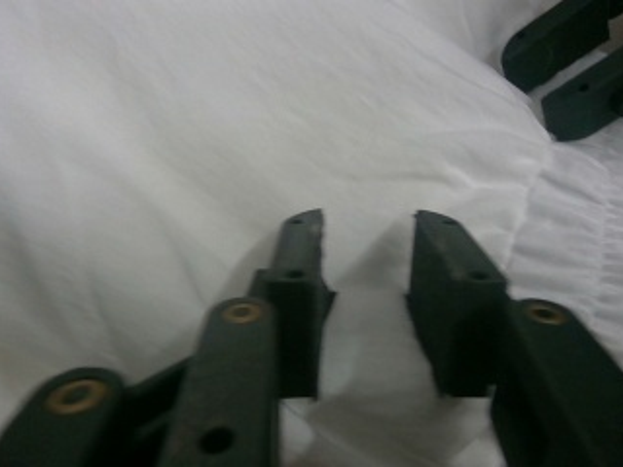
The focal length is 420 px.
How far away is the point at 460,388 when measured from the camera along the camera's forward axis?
84 mm

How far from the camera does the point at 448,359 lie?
0.083 m

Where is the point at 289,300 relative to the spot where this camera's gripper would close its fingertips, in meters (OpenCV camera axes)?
(-0.019, 0.005, -0.032)

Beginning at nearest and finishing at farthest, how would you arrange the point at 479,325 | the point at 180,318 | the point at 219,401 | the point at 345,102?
the point at 219,401 → the point at 479,325 → the point at 180,318 → the point at 345,102

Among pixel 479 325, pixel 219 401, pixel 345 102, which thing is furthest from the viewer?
pixel 345 102

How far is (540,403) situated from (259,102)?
13.9 cm

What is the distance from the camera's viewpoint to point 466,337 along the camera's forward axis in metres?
0.080

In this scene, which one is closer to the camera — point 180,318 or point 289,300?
point 289,300

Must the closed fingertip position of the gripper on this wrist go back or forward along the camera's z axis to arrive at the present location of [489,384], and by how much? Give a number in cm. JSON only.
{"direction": "back", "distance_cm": 3.1}

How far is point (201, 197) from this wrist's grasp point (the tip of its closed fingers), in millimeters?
59

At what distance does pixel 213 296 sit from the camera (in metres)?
0.126

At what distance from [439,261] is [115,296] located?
8.9cm

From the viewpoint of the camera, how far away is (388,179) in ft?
0.530

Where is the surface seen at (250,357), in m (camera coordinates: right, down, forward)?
(-0.009, 0.018, 0.063)

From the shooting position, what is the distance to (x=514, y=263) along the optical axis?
0.153 m

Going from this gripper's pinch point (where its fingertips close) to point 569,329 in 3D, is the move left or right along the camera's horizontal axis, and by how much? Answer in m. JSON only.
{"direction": "right", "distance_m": 0.027}

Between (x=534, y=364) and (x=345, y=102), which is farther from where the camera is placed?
(x=345, y=102)

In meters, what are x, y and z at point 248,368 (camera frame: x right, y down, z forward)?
(-0.009, 0.019, 0.061)

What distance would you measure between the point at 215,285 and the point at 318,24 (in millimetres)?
117

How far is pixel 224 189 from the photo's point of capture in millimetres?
143

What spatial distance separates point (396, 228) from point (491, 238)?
0.038 m

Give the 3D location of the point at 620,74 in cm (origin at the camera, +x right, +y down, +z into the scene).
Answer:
(12.1, -6.2, 15.9)

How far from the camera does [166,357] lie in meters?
0.119

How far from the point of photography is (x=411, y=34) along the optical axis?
183 mm

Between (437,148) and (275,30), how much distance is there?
81 millimetres

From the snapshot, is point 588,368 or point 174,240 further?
point 174,240

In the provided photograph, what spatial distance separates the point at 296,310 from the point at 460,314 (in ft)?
0.102
